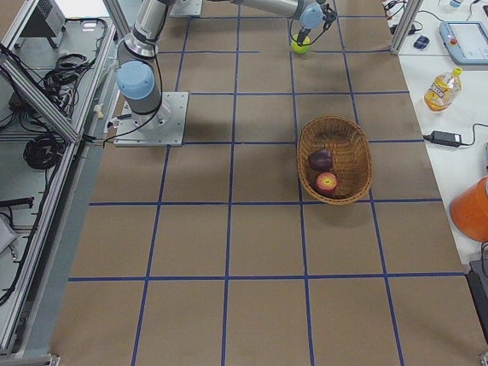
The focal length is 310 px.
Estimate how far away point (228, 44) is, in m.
1.446
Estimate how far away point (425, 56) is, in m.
1.506
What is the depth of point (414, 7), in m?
1.217
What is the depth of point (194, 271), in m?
0.955
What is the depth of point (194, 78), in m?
1.338
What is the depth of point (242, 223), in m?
1.029
